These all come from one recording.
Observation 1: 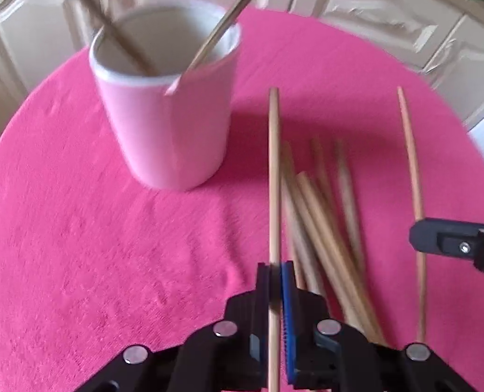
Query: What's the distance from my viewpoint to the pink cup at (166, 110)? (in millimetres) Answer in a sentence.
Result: The depth of the pink cup at (166, 110) is 142 mm.
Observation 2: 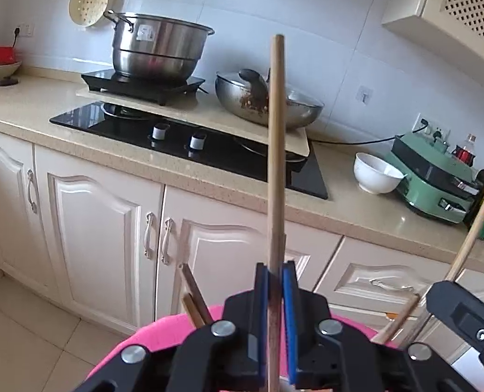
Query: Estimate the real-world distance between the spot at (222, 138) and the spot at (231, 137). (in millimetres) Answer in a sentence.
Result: The distance of the spot at (222, 138) from the spot at (231, 137) is about 32 mm.
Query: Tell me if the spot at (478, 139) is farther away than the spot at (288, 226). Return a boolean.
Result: True
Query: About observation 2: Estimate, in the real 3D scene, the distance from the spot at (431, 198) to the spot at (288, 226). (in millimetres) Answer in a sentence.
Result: The spot at (431, 198) and the spot at (288, 226) are 423 mm apart.
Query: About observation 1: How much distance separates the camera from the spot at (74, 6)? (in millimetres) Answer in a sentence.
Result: Measured from the camera, the spot at (74, 6) is 454 mm away.
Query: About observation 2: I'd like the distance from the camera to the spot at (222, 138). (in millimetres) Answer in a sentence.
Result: The distance between the camera and the spot at (222, 138) comes out to 799 mm.
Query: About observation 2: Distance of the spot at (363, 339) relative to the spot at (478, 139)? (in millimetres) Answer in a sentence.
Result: The spot at (478, 139) and the spot at (363, 339) are 1351 mm apart.
